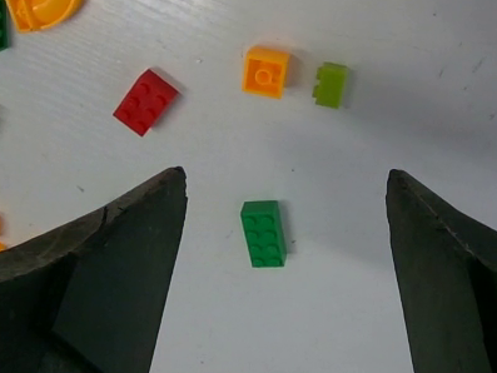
Where the red brick at (147, 100) currently is, that's where the green brick at (264, 233) should go; what's the move in the camera's left/right, up/down and forward/back directions? (in m) No need to be exact. left by 0.05, up by 0.06, back by 0.02
In terms of width, is the green brick at (264, 233) larger than 0.042 meters? no
Hey, can you tell me if the red brick at (147, 100) is wider than 0.03 meters? no
